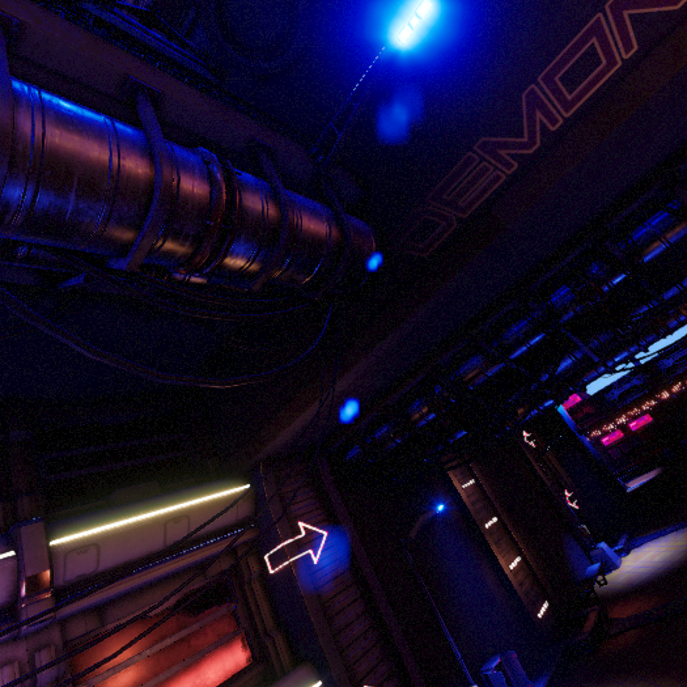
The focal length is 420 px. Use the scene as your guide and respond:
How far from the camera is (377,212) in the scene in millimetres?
8946

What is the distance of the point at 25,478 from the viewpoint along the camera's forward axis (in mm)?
9405

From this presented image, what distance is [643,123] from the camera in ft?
20.0

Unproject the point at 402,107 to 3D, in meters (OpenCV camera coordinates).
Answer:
(1.29, -5.08, 8.72)

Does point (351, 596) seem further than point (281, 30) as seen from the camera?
Yes

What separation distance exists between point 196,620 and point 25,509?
4478 mm

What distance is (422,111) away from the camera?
27.4 ft

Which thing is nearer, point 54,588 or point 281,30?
point 54,588

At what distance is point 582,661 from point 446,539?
5420mm

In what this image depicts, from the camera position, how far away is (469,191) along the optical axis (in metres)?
7.44

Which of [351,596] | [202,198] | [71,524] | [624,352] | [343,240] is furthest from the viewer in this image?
[624,352]

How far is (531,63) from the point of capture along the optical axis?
22.3ft

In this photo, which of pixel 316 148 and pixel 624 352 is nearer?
pixel 316 148

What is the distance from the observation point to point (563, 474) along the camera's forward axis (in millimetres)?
24783

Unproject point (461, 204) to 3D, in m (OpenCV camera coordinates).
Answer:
(2.20, -2.58, 7.53)

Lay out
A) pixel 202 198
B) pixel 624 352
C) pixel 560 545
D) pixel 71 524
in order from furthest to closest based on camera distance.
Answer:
pixel 560 545 > pixel 624 352 > pixel 71 524 > pixel 202 198

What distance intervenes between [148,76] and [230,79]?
1008cm

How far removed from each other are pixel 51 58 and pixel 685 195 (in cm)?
1054

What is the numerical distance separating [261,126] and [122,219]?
11.4ft

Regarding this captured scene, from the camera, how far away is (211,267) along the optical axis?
20.8 ft

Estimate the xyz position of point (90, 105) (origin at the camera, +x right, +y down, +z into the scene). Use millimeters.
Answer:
(-3317, -3166, 5578)

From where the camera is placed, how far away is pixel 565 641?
1454 cm

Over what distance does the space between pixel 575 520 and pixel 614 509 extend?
30.5 feet
